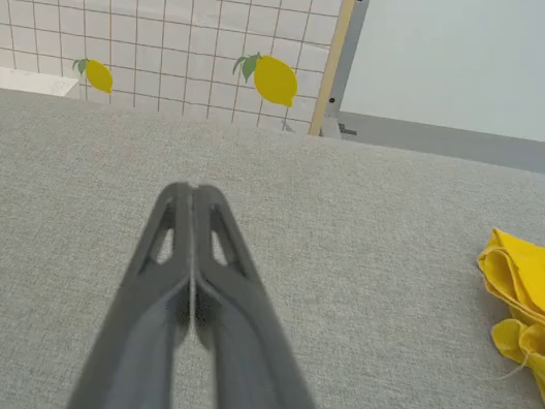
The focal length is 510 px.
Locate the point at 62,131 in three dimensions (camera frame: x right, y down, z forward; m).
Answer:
(-0.161, -0.055, 0.372)

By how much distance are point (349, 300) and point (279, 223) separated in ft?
0.22

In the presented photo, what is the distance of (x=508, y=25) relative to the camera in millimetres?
1023

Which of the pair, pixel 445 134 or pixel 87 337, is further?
pixel 445 134

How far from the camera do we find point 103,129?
0.39 m

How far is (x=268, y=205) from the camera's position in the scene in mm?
346

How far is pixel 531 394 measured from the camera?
0.890 ft

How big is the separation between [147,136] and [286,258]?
159mm

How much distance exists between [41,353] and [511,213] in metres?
0.33

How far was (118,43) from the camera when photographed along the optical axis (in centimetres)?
87.6

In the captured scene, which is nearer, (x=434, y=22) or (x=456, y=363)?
(x=456, y=363)

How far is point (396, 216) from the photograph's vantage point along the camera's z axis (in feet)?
1.21

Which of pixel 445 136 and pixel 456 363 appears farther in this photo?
pixel 445 136

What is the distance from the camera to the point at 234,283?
3.23 inches

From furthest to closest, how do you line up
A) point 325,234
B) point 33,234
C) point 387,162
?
point 387,162, point 325,234, point 33,234

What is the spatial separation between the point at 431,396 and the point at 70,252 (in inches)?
7.48

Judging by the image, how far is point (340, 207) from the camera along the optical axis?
1.187 feet

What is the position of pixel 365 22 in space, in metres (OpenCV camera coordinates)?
(0.183, -0.357, 1.018)

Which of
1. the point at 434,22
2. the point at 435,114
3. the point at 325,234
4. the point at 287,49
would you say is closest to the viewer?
the point at 325,234

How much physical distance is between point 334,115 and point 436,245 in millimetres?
807

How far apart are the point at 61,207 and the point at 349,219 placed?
0.607 ft

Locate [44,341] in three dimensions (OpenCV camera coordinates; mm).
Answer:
(-104, 64, 227)

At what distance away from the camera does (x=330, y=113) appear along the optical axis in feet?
3.65
